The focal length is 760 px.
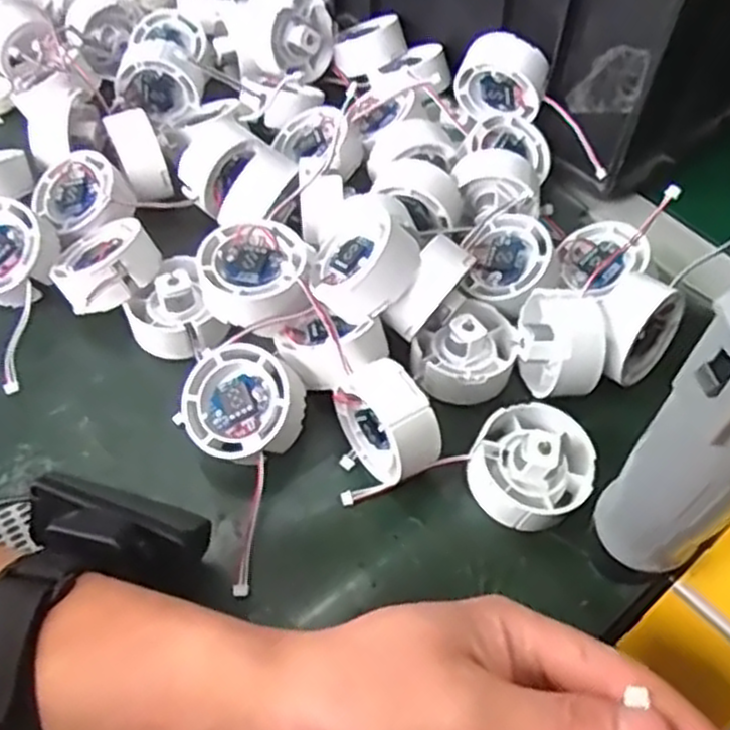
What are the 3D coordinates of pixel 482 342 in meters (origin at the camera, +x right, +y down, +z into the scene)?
(0.061, -0.012, 0.400)

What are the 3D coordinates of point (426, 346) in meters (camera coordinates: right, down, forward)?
(0.033, -0.010, 0.405)

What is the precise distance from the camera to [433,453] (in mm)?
352

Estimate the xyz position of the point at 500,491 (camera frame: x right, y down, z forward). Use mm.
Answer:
(60, 56, 338)

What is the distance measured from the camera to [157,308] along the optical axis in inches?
16.44

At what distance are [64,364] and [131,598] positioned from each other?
0.593 ft

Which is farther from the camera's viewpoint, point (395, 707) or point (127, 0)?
point (127, 0)

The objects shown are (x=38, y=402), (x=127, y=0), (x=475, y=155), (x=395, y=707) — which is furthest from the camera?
(x=127, y=0)

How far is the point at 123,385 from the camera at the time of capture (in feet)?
1.33

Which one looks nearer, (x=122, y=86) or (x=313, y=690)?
(x=313, y=690)

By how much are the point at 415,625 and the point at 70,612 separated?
12.0 cm

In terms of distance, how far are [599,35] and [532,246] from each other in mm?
140

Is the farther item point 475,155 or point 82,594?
point 475,155

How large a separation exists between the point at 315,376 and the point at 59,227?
184 mm

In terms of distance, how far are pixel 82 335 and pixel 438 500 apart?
21.5 centimetres

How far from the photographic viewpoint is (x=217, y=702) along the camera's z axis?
0.23 metres

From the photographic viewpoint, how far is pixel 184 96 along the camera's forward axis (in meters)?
0.51

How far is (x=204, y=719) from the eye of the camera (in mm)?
234

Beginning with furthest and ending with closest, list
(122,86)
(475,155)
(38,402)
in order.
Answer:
(122,86) > (475,155) > (38,402)

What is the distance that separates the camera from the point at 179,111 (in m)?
0.51

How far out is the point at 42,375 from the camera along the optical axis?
40.2 cm

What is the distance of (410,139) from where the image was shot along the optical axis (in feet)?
1.49

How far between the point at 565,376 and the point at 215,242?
188 mm
